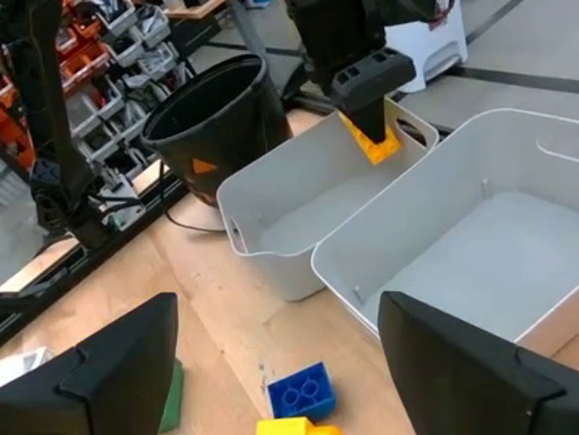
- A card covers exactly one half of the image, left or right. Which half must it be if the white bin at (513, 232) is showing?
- left
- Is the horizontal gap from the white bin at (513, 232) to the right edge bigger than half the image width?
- no
